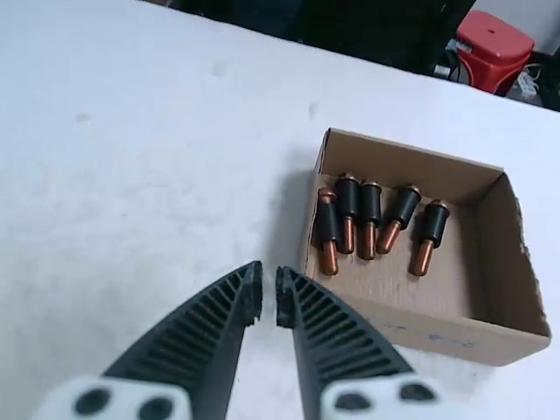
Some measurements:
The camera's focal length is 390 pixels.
Behind the spot at pixel (366, 344), at a greater camera distance, sits the spot at pixel (178, 228), by 205 millimeters.
Of the spot at pixel (496, 355) and the spot at pixel (369, 223), the one in front from the camera's view is the spot at pixel (496, 355).
Of the spot at pixel (16, 186) and the spot at pixel (261, 345), nearest the camera position is the spot at pixel (261, 345).
The spot at pixel (291, 300) sits 117 millimeters from the camera.
From the spot at pixel (291, 300) to the spot at pixel (366, 344) it is 29 millimeters.
